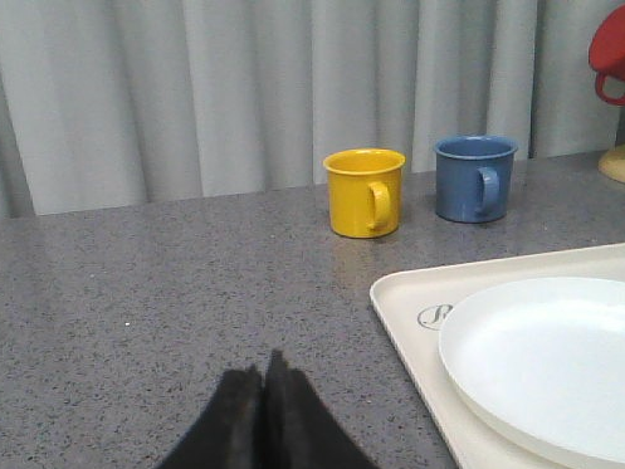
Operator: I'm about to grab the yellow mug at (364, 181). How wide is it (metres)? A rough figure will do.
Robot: 0.07 m
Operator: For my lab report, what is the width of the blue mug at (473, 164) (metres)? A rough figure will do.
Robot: 0.07 m
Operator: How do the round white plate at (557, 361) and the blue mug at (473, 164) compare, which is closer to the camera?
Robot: The round white plate
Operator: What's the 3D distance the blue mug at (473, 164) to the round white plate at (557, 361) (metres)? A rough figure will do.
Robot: 0.24 m
